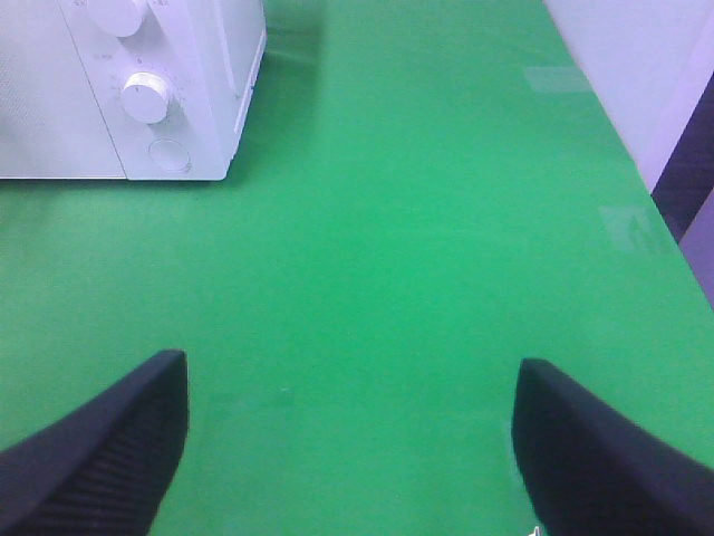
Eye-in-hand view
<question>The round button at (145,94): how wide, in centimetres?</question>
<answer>3.6 cm.</answer>
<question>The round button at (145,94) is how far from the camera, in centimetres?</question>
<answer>43.3 cm.</answer>
